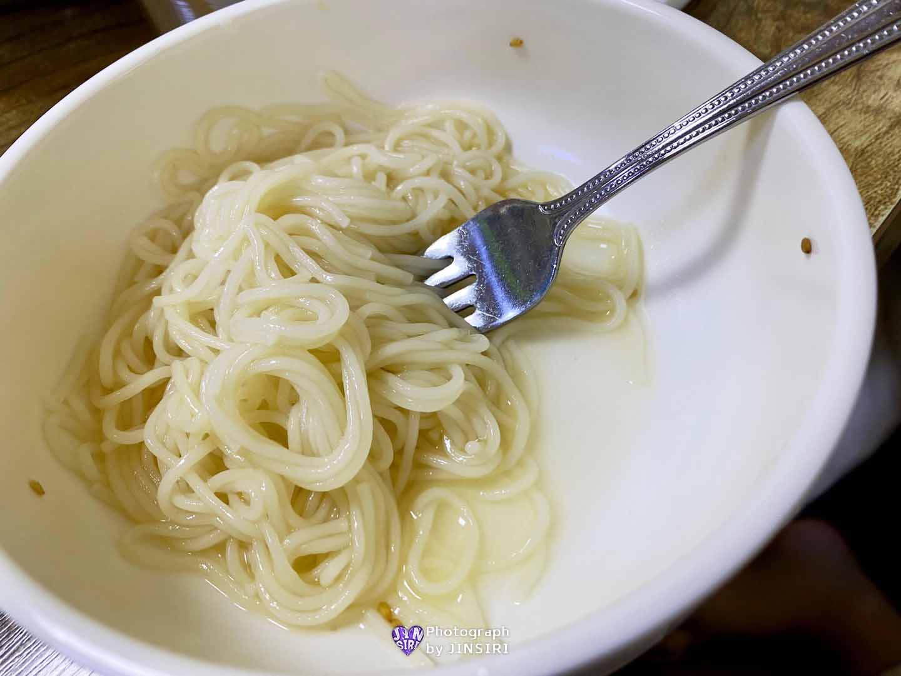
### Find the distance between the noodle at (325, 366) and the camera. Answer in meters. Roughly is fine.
0.20 metres

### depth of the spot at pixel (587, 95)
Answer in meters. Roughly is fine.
0.23 metres

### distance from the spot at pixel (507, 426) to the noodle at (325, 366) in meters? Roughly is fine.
0.05 metres

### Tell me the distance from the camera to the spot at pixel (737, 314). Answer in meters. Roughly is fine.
0.20 metres

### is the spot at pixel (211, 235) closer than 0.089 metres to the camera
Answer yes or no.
no

